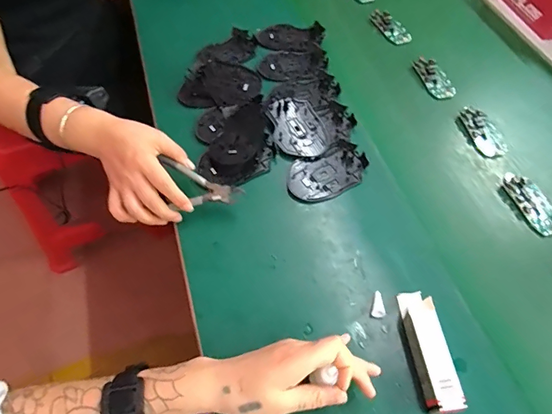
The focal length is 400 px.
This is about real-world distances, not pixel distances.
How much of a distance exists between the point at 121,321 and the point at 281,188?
102.7 centimetres

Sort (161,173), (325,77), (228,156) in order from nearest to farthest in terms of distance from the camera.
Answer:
1. (161,173)
2. (228,156)
3. (325,77)

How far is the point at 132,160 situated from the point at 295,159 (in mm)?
215

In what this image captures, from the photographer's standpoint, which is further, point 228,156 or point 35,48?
point 35,48

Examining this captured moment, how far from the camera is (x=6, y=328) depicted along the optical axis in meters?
1.218

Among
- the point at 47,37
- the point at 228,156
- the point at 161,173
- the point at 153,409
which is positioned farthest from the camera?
the point at 47,37

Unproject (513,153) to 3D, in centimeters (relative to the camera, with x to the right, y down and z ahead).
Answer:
(35.8, -8.0, 59.6)

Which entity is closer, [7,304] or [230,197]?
[230,197]

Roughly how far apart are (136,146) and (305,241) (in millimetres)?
229

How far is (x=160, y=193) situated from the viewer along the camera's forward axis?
18.65 inches

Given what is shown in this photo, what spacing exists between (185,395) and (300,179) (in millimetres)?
297

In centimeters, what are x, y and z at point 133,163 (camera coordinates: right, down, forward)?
(-16.5, -5.0, 45.9)

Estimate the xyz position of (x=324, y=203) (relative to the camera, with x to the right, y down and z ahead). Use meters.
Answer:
(0.063, -0.004, 0.519)

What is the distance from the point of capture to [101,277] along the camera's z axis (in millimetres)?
1276

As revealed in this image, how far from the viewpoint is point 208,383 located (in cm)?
35.7

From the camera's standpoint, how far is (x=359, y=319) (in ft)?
1.440

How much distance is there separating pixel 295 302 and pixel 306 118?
278 millimetres

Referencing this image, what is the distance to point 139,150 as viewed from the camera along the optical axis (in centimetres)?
45.6

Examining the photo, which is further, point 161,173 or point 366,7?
point 366,7

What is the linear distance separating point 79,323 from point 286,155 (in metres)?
1.084

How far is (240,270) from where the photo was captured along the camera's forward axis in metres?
0.469

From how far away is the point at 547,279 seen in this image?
0.480m

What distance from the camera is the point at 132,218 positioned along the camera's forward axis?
1.598 feet
